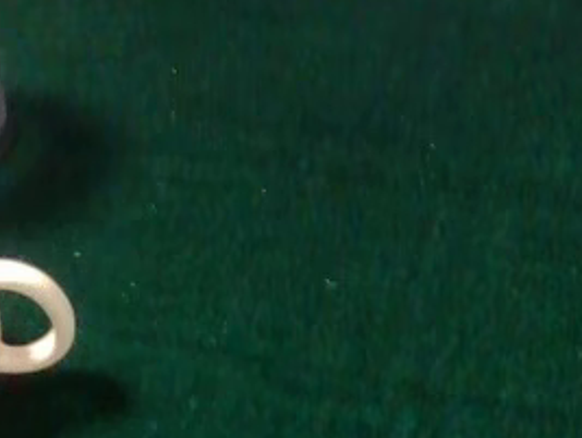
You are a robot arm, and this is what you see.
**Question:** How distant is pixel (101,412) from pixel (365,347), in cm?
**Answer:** 9.8 cm.

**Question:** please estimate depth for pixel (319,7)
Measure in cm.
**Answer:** 65.4 cm.

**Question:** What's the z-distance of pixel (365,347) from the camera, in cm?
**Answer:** 49.8 cm.

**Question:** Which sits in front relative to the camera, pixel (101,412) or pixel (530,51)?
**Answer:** Pixel (101,412).

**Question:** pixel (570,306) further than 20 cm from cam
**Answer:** Yes.

